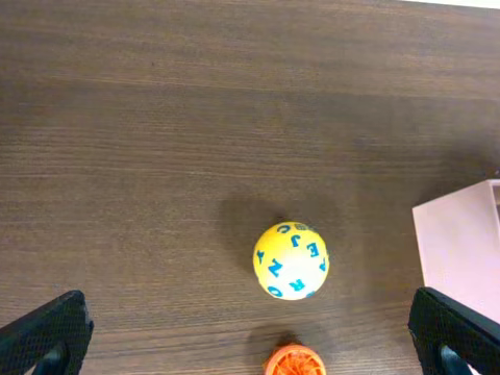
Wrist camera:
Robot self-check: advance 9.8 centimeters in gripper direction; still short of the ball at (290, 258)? yes
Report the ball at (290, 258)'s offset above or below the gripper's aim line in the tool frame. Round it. 10 centimeters down
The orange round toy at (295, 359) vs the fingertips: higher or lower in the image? lower
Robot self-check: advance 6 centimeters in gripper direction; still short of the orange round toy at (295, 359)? yes
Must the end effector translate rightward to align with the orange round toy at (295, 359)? yes
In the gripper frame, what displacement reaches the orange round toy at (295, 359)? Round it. 4 centimeters right / 19 centimeters down / 12 centimeters forward
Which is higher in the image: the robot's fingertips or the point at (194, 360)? the robot's fingertips
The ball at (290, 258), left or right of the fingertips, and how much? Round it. 3 centimeters right
